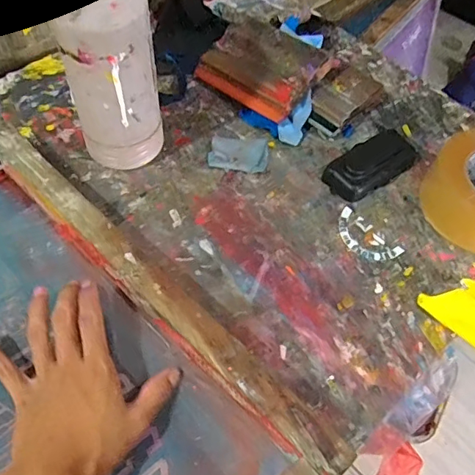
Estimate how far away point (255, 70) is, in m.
0.551
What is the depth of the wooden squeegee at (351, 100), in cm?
56.5
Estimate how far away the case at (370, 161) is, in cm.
52.9
